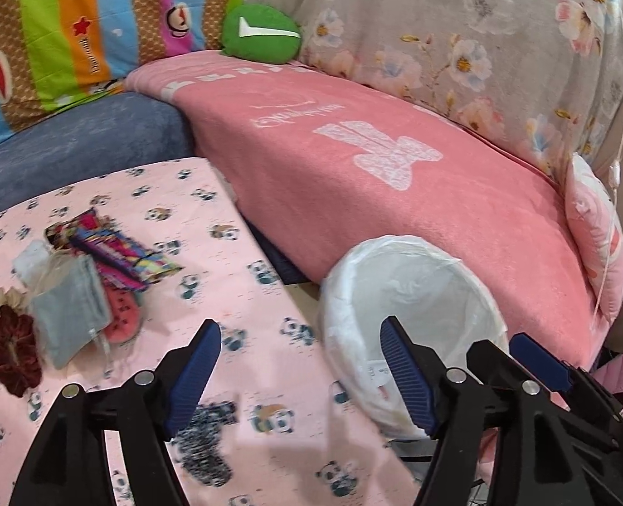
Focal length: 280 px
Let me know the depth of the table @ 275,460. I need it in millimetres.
About 181 mm.

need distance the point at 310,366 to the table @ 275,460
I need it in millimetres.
The distance is about 96 mm.

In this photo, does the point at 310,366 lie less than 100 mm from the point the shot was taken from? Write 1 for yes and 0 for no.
0

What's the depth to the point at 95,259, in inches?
I'd say 7.3 in.

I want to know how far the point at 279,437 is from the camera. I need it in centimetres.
Looks like 19.6 cm.

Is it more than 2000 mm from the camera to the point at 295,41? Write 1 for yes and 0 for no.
0

